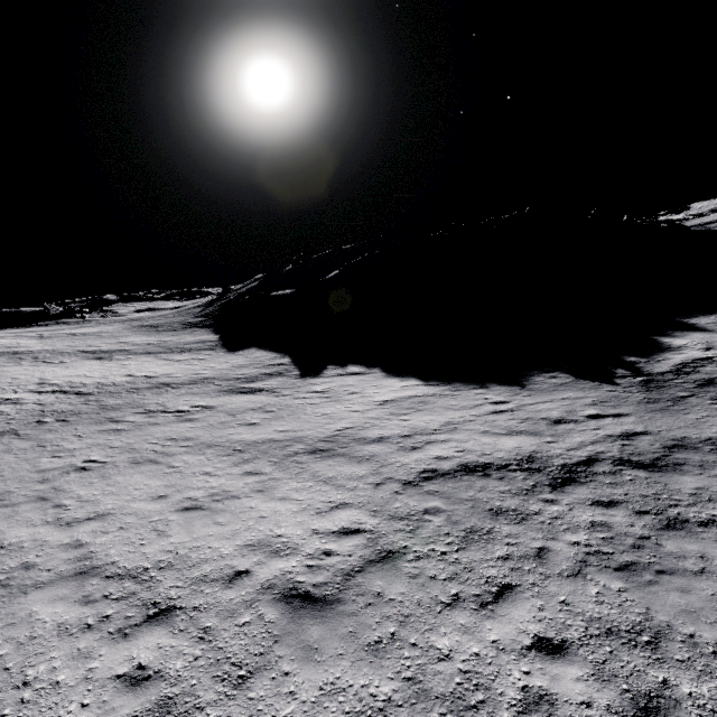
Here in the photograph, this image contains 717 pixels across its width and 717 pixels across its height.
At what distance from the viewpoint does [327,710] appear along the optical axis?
4566 mm

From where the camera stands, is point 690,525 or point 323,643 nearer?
point 323,643

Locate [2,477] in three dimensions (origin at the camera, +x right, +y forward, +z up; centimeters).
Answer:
(-1064, 1073, -357)

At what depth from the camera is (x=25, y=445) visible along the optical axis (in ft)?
43.0

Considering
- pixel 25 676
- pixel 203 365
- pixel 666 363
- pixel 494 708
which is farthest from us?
pixel 203 365

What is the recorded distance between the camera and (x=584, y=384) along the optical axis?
1534cm

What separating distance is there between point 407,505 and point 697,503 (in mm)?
6278

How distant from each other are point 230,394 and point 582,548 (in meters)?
16.7

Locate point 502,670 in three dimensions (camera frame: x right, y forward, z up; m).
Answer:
(1.98, 4.94, -4.30)

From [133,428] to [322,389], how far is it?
28.7ft

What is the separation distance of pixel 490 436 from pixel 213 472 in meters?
8.94

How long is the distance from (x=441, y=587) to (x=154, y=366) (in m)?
27.3

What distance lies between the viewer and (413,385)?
1828 centimetres

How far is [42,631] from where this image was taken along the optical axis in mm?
5723

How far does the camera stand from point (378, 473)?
1039 centimetres

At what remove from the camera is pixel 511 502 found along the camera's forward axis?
8.56 m

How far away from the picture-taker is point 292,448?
12305 mm

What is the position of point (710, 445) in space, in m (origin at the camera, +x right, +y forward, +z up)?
(9.71, 9.88, -2.39)

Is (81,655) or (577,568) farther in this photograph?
(577,568)

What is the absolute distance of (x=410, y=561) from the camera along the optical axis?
702 centimetres

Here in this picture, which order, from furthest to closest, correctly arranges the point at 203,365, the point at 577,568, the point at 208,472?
the point at 203,365 → the point at 208,472 → the point at 577,568

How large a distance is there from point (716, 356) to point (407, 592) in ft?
61.6

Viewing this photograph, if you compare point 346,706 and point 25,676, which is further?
point 25,676
